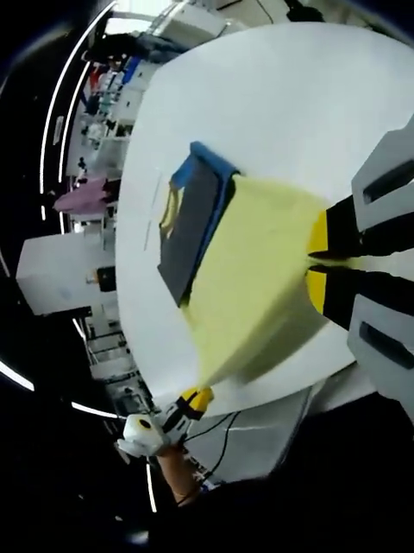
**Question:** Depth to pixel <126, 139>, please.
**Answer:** 1528 millimeters

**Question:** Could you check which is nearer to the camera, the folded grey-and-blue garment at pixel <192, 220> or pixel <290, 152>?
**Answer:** Pixel <290, 152>

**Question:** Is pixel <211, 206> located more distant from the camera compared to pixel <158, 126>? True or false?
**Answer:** False

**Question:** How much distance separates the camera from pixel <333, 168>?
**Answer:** 148 millimeters

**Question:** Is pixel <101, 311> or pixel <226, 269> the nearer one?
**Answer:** Pixel <226, 269>

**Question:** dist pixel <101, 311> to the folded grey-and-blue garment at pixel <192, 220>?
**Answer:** 3758 millimeters

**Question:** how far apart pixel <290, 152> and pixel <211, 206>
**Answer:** 152 millimeters

